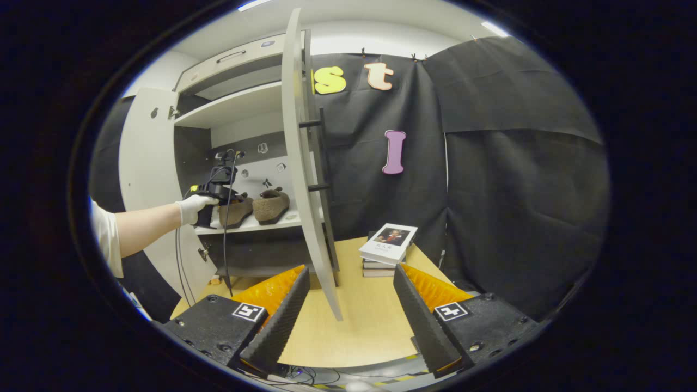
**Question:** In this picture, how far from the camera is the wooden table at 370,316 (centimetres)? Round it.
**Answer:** approximately 42 cm

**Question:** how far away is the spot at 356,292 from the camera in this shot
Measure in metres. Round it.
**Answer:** approximately 0.54 m

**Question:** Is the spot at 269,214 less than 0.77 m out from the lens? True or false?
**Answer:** true

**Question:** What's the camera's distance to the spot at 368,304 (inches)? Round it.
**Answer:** approximately 19 in

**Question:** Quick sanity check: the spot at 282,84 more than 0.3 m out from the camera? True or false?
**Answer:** false

